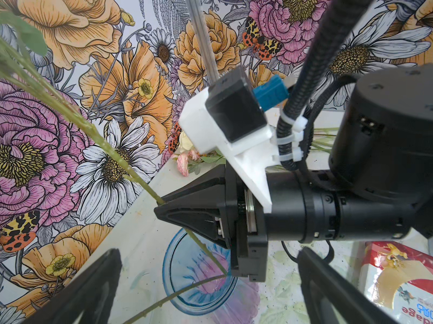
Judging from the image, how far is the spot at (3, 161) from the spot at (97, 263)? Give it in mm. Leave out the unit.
492
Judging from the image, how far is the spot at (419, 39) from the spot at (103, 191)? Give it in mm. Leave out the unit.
958
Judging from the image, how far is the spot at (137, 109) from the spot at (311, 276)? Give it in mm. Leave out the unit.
625
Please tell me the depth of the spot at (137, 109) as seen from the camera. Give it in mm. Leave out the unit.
591
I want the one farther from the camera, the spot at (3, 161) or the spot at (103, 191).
spot at (103, 191)
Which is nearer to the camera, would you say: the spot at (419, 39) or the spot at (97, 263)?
spot at (97, 263)
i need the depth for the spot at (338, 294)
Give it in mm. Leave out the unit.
73
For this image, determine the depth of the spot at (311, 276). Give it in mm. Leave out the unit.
89
